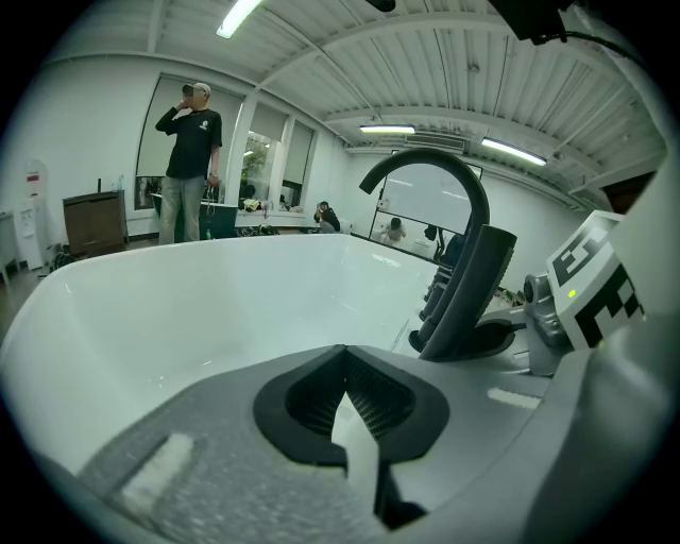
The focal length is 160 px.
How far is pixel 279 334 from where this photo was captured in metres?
0.740

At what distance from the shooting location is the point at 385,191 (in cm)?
197.3

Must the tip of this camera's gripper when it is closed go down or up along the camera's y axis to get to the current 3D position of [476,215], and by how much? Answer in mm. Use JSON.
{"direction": "up", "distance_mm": 122}

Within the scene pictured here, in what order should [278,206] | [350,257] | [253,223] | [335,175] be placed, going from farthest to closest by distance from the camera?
1. [335,175]
2. [278,206]
3. [253,223]
4. [350,257]

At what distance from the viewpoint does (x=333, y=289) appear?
1.056 metres

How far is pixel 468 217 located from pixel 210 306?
2.322 meters

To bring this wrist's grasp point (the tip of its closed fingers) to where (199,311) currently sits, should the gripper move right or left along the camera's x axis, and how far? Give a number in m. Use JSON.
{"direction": "left", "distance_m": 0.520}

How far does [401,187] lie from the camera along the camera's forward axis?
1.861 metres

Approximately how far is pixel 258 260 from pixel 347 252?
61.2cm

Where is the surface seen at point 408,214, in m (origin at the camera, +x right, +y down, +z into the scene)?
(0.837, -0.698, 1.894)

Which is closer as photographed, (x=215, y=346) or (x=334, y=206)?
(x=215, y=346)

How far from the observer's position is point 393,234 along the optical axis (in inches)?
124.85

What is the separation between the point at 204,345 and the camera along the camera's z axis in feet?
1.554

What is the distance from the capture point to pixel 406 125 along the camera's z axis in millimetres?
2165

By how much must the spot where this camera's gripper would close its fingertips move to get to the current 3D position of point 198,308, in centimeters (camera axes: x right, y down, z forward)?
(-52.0, 8.7, 34.2)

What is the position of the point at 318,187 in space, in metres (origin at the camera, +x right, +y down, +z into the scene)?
(-0.595, -2.030, 3.724)

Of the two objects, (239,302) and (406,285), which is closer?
(239,302)

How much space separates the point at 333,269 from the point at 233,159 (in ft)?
8.975

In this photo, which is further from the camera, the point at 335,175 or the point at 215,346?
the point at 335,175

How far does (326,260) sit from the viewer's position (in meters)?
0.991

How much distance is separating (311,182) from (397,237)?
236.2cm

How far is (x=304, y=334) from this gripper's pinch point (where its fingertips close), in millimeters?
769

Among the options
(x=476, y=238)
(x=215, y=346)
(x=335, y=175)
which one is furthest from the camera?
(x=335, y=175)

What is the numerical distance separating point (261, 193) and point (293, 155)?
3.624ft

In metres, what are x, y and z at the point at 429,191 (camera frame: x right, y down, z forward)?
(1.057, -0.937, 1.698)

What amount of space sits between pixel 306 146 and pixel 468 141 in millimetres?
3480

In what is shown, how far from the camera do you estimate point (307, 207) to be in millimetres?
3724
